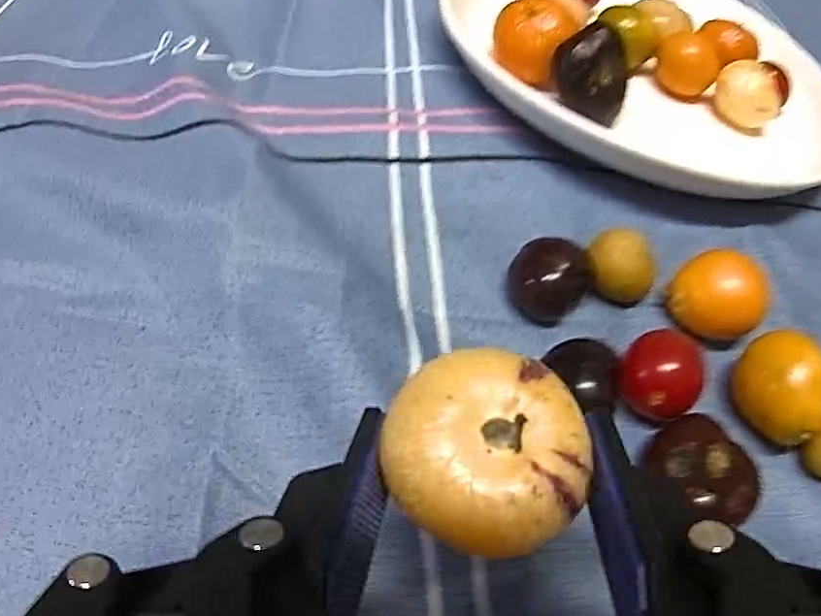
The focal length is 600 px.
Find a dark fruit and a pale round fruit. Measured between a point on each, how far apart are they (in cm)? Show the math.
Dark fruit: pixel (551, 274), depth ~ 20.8 cm
Pale round fruit: pixel (486, 444), depth ~ 10.0 cm
Gap across the image ~ 3.7 cm
Depth gap = 20.8 - 10.0 = 10.8 cm
Distance = sqrt(gap across the image**2 + depth gap**2) = sqrt(3.7**2 + 10.8**2) = 11.4 cm
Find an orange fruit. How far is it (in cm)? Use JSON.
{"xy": [783, 379], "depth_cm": 18.3}
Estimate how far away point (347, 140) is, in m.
0.262
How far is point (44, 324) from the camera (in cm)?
17.4
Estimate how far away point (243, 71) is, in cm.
28.2
